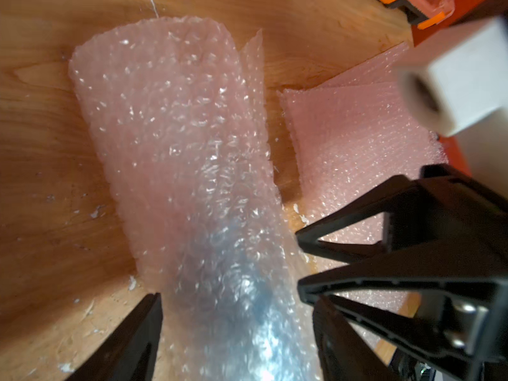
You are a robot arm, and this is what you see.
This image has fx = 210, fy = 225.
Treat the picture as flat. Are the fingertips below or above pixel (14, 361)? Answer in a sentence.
The fingertips appear above pixel (14, 361) in the picture.
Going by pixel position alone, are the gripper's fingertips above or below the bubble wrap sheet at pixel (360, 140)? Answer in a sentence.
In the 2D image, the gripper's fingertips are below the bubble wrap sheet at pixel (360, 140).
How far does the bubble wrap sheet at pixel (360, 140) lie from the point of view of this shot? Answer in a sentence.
The bubble wrap sheet at pixel (360, 140) sits about 282 millimetres away.
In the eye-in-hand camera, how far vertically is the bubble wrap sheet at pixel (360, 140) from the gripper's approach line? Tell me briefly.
About 9 millimetres up.
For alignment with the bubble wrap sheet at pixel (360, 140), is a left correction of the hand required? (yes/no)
no
